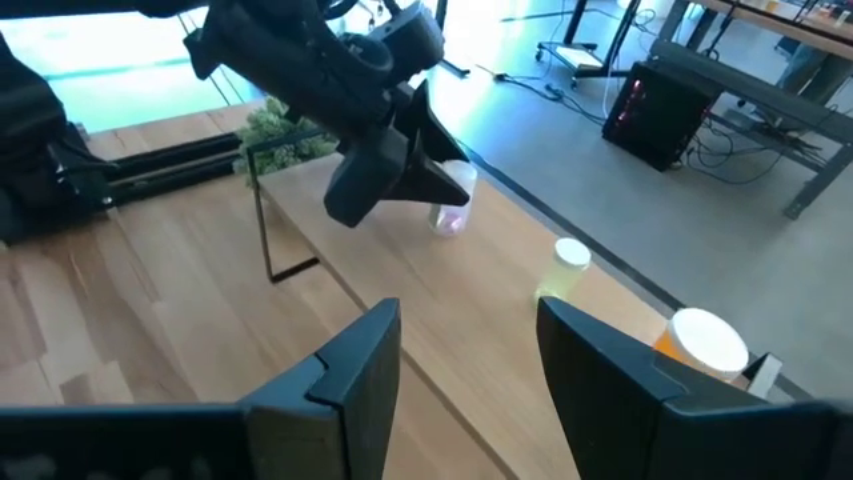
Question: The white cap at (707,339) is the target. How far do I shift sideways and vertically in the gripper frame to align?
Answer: 15.2 centimetres right; 9.0 centimetres down

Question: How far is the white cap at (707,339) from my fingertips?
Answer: 21.6 centimetres

